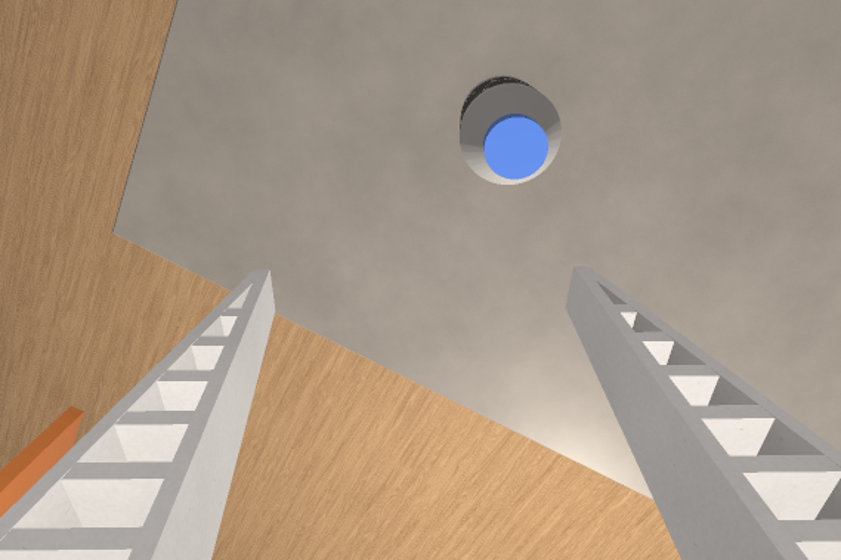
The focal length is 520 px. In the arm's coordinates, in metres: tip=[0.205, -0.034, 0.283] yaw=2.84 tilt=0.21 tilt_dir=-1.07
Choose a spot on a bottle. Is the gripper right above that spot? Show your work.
Bottle: pixel (509, 135)
Going straight down, the gripper lands at: (448, 135)
Gap right in the picture ≈ 0.032 m
Gap up in the picture ≈ 0.019 m
Picture right, in the arm's axes = (cos(yaw), sin(yaw)) = (cos(2.84), sin(2.84)) = (-0.955, 0.297)
Picture up, in the arm's axes = (-sin(yaw), cos(yaw)) = (-0.297, -0.955)
Move = gap right * picture right + gap up * picture up = 0.032 * (-0.955, 0.297) + 0.019 * (-0.297, -0.955) = (-0.036, -0.009) m
New position = tip + move = (0.205, -0.034) + (-0.036, -0.009) = (0.169, -0.043) m
Distance to move = sqrt((-0.036)^2 + (-0.009)^2) = 0.037 m
Lined up (within 0.02 m)? 0.037 >= 0.02, so no
